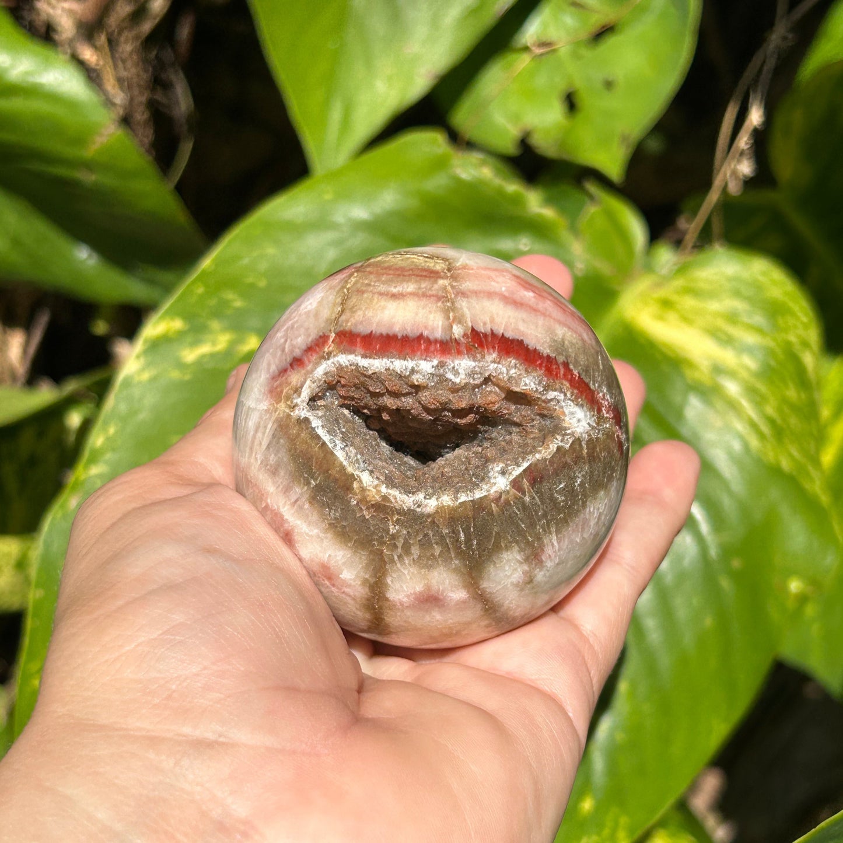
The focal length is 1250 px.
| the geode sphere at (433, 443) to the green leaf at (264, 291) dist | 7 cm |
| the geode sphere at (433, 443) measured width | 7 cm |
